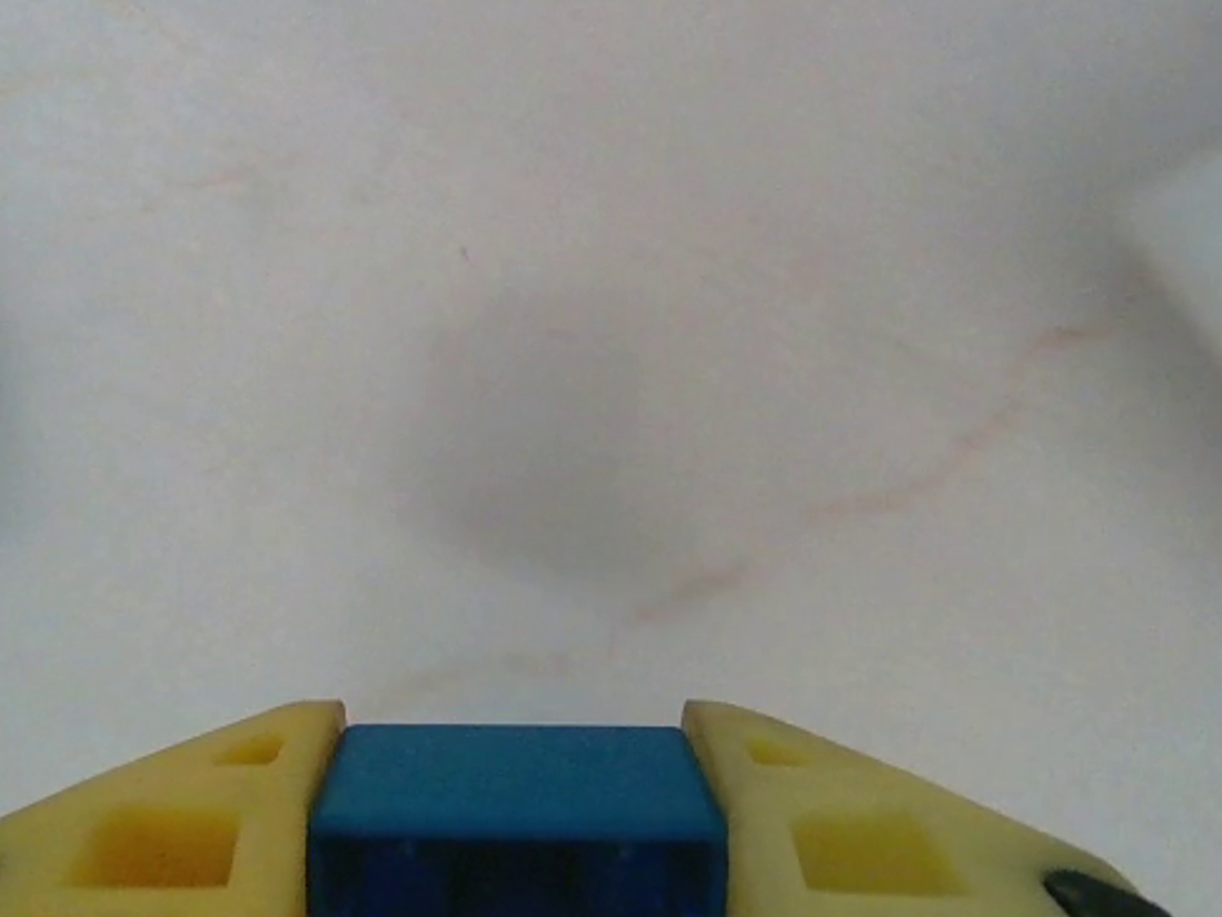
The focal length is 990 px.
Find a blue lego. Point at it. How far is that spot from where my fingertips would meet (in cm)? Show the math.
Where the fingertips would meet: at (515, 757), depth: about 9.4 cm
Blue lego: at (542, 868), depth: about 6.7 cm
Forward = object depth - fingertip depth = 6.7 - 9.4 = -2.7 cm
Right of the fingertips: about 0.1 cm
Down from the fingertips: about -0.2 cm
Straight-line distance = sqrt(forward^2 + right^2 + down^2) = sqrt((-2.7)^2 + 0.1^2 + (-0.2)^2) = 2.7 cm
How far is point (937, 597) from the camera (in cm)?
13.6
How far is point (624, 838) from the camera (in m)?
0.07
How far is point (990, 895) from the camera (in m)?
0.06
